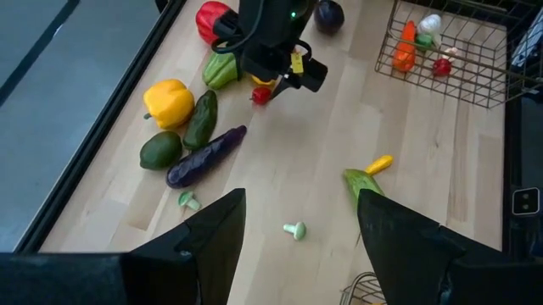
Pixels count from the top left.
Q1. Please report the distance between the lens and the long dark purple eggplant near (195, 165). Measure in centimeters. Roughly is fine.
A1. Roughly 45 cm.

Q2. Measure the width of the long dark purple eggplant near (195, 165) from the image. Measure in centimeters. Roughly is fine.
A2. About 4 cm, judging by the image.

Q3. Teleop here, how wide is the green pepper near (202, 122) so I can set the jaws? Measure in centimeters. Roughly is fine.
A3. It's about 4 cm across.

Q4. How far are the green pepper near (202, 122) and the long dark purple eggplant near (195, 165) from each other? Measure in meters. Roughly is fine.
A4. Just about 0.08 m.

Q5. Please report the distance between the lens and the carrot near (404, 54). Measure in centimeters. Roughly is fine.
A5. The depth is 55 cm.

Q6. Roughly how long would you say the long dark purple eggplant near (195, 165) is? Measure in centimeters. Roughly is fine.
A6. It measures roughly 15 cm.

